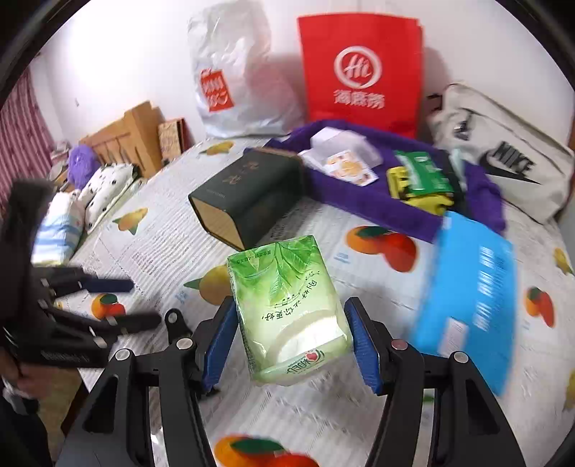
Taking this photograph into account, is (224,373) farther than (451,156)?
No

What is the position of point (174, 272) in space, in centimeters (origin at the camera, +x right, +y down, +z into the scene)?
(-13.6, 3.3, 22.9)

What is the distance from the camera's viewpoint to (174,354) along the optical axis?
0.07 metres

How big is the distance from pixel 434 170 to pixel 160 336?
0.38 meters

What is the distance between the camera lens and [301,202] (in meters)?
0.29

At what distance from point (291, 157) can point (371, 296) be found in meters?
0.18

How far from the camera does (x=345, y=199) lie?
257 mm

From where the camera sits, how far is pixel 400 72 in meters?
0.26

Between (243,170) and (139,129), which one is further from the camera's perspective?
(139,129)

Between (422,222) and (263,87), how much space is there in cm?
37.5

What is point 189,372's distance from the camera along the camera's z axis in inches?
2.49

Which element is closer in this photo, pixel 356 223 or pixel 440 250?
pixel 440 250

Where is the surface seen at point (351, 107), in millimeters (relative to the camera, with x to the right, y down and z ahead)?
(116, -267, 360)

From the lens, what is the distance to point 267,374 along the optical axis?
0.09 metres

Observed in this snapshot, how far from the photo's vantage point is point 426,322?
4.49 inches

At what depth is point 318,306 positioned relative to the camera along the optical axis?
0.10 m

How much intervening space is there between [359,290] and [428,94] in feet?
1.56

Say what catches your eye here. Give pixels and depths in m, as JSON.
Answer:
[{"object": "green tissue pack", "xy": [288, 305], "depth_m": 0.106}, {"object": "purple cloth", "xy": [359, 201], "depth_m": 0.245}, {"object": "fruit-print table", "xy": [359, 287], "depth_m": 0.199}, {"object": "dark green box", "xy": [252, 194], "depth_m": 0.210}]
